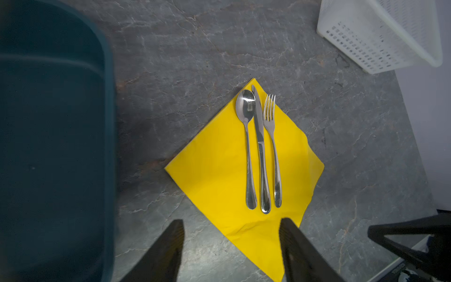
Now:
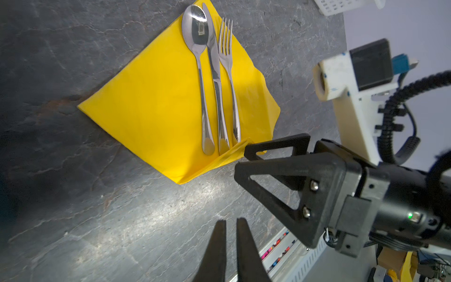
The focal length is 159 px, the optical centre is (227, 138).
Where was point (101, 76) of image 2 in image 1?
[179, 143]
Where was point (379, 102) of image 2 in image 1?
moved
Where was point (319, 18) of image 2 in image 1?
[364, 76]
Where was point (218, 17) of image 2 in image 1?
[263, 92]
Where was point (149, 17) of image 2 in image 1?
[213, 100]
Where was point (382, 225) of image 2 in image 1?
out of view
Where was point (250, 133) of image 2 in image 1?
[291, 189]
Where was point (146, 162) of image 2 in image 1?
[200, 211]
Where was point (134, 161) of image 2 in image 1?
[192, 209]
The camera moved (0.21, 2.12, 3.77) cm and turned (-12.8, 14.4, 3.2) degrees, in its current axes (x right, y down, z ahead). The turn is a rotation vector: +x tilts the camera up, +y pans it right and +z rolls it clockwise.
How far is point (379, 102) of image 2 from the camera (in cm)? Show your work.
Same point in image 1: it moved, so can't triangulate
Depth by eye ≈ 12.4 cm
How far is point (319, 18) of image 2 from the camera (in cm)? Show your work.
Same point in image 1: (364, 76)
Lens distortion: small, but non-square pixels can throw off triangulation
Depth by eye ≈ 38.4 cm
